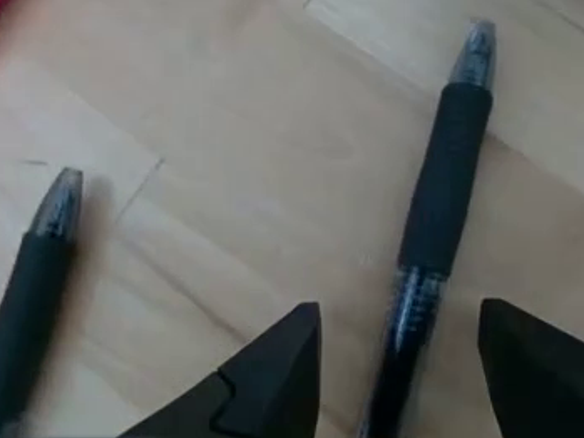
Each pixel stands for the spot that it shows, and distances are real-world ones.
**How far is the spot at (x=159, y=208) away from the spot at (x=445, y=296)? No need to be exact.**
It's about 7 cm.

**How far from the spot at (x=415, y=32) is the spot at (x=537, y=136)? No need to be exact.**
approx 4 cm

**Where in the image do you see a black pen, and how far from the camera (in cm)? Not visible? Then just say 'null'.**
(x=430, y=243), 11 cm

